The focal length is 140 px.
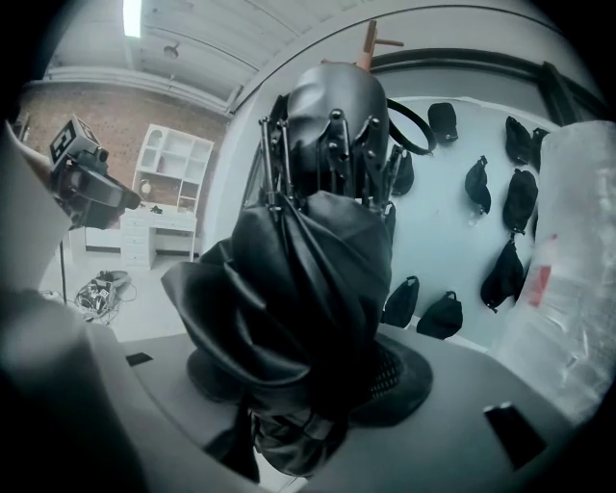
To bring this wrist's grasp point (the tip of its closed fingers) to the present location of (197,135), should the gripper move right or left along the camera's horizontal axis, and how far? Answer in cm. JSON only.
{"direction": "left", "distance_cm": 182.8}

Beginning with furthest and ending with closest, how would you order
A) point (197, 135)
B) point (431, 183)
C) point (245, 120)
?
point (197, 135)
point (245, 120)
point (431, 183)

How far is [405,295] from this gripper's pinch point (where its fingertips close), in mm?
634

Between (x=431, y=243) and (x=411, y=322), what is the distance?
0.38 metres

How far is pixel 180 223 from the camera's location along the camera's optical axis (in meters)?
1.56

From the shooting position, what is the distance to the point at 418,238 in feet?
1.88

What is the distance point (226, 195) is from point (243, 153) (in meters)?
0.54

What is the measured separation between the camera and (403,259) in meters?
0.61

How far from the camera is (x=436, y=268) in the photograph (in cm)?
50.9

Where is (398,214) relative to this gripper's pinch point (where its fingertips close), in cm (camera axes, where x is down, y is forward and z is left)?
(-21.2, 52.7, -45.0)

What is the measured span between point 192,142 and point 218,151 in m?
0.53

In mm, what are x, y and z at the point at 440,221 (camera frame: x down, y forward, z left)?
(-110, 506, -584)

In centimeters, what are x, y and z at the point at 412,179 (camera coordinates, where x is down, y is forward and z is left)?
(-32.0, 56.8, -49.6)

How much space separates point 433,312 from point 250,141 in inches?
87.37

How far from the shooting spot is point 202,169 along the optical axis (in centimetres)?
182.1

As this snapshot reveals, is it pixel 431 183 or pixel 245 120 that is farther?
pixel 245 120

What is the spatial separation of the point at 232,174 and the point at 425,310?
2.04 metres

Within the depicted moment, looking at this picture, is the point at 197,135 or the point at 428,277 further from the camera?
the point at 197,135

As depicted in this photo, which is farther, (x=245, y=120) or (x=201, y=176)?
(x=201, y=176)

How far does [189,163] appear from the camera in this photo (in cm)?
163.9

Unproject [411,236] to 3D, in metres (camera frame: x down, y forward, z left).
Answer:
(-0.048, 0.592, -0.480)

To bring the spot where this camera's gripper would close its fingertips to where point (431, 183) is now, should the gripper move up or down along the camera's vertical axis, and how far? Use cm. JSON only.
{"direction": "up", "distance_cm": 35.0}

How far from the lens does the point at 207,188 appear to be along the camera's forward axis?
82.08 inches

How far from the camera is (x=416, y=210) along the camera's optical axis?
0.58 metres

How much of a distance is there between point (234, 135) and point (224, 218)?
1152 mm

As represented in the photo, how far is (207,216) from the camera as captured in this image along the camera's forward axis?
6.223ft

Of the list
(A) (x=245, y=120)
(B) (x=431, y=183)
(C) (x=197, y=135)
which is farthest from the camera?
(C) (x=197, y=135)
